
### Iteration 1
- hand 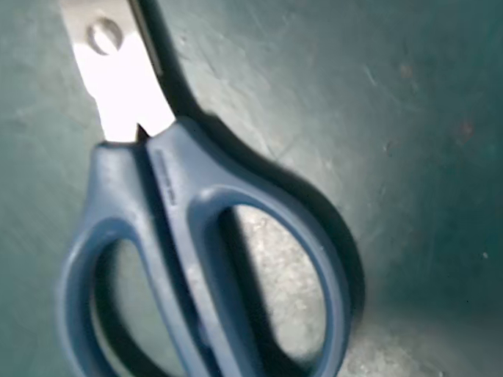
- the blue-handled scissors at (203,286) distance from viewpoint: 12.2 cm
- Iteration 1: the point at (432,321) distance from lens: 11.6 cm
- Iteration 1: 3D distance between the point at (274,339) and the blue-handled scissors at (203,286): 2.3 cm

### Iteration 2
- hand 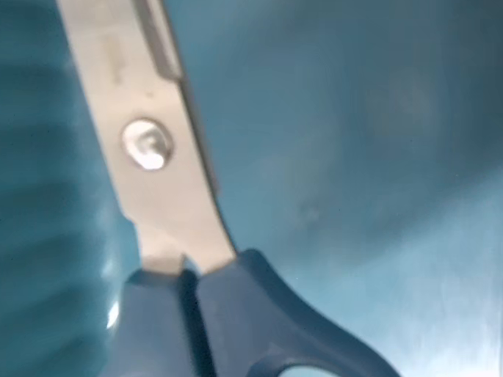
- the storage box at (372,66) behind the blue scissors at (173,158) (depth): 5.0 cm

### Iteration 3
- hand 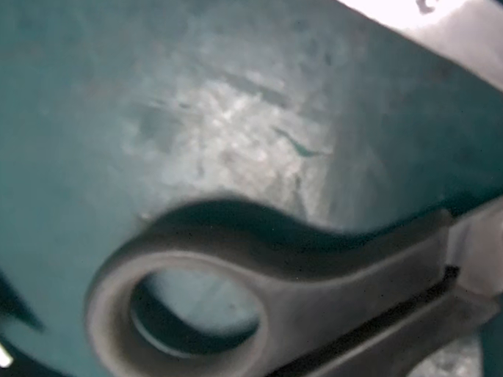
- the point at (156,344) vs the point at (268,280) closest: the point at (268,280)

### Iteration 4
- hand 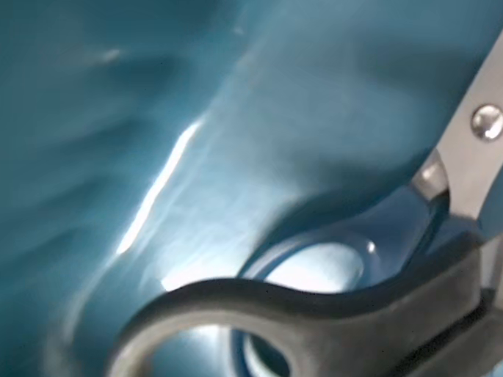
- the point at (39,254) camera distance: 11.5 cm
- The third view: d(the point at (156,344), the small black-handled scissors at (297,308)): 3.4 cm
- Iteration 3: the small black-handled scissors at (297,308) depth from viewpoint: 8.7 cm
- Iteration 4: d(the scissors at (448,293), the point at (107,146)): 6.9 cm
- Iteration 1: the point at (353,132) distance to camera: 11.4 cm
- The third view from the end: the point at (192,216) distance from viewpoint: 8.6 cm
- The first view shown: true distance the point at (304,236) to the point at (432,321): 3.8 cm
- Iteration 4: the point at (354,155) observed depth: 11.1 cm
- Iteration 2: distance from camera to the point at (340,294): 14.8 cm
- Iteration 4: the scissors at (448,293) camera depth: 7.2 cm
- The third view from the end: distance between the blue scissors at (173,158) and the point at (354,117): 6.9 cm
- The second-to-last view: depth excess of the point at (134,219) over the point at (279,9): 2.0 cm
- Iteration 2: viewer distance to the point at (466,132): 12.7 cm
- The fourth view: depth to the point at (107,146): 10.6 cm
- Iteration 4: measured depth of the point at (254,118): 11.5 cm
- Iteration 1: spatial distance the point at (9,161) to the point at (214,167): 5.3 cm
